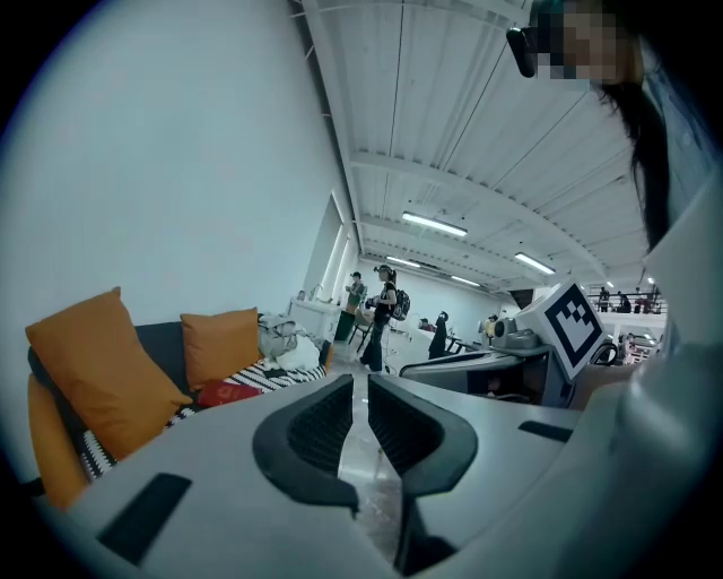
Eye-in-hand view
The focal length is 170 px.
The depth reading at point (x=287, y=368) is 1.07 meters.
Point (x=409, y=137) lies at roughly 1.52 meters from the camera.
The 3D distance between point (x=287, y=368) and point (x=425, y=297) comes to 4.10 meters.
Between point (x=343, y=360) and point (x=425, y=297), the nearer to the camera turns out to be point (x=343, y=360).
